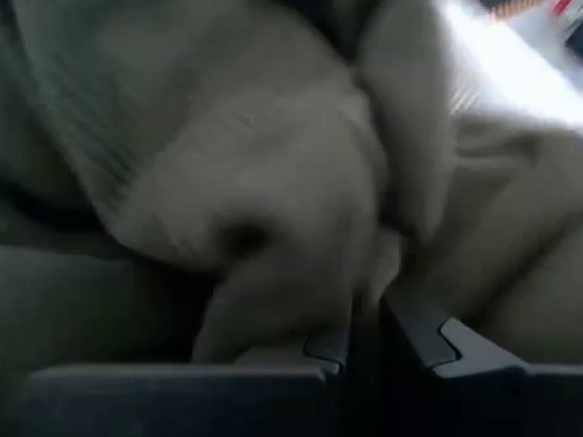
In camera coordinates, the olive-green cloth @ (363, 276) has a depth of 0.088 m.
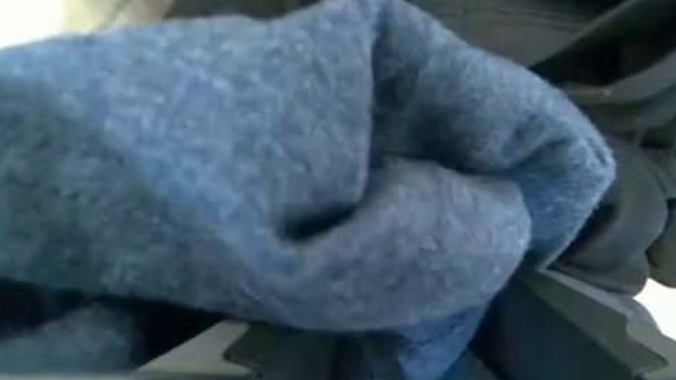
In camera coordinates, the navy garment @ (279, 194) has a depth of 0.068 m.
